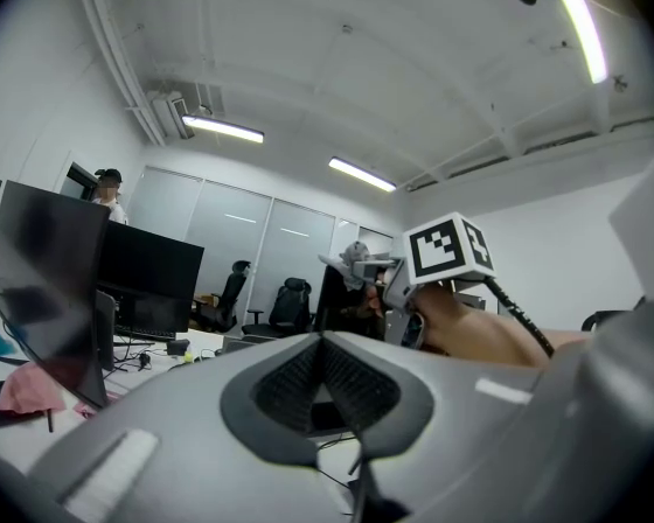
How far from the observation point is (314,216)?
296.6 centimetres

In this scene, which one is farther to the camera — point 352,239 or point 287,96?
point 352,239

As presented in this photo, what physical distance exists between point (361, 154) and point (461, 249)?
359.4cm

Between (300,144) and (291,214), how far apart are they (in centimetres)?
141.6

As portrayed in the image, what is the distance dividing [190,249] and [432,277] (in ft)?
2.547

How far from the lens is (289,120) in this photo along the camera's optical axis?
2.399 meters

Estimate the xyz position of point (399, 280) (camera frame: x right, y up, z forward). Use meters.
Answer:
(0.090, -0.024, 0.210)

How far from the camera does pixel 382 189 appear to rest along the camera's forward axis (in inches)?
140.94

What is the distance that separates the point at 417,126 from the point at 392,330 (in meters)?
3.154

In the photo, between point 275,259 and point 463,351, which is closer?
point 463,351

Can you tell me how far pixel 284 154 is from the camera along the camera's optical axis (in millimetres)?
2756

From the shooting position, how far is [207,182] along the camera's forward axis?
2265mm

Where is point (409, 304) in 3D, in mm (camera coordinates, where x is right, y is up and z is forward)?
(101, -53, 206)

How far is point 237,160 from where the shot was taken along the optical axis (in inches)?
96.51

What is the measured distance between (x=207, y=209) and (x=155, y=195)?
0.936 metres

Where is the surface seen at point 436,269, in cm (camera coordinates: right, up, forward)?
(10.9, -0.9, 16.4)

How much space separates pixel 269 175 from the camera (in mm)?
2663

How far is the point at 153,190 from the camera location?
1907mm

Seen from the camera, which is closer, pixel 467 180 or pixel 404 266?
pixel 404 266

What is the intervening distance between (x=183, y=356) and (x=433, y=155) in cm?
400.2

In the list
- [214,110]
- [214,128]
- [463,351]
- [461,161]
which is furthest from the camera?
[461,161]

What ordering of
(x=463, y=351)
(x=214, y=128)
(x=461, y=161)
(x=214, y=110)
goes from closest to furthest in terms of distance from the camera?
(x=463, y=351)
(x=214, y=128)
(x=214, y=110)
(x=461, y=161)

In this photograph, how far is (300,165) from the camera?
9.431ft
